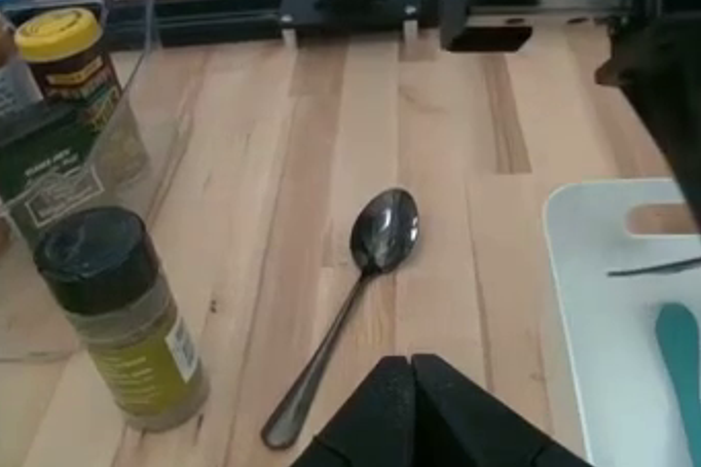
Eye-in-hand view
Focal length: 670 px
- Gripper's trailing side when heading for the jar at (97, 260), camera view: left or right?
= right
- To keep the jar in view, which half of the photo should you cover, the right or left?
= right
- Compared with the yellow lid, does the jar have more room between it and the photo's bottom edge?
= no
- Pushing a blind up over this picture from the bottom, which disappears first: the yellow lid or the jar?
= the jar
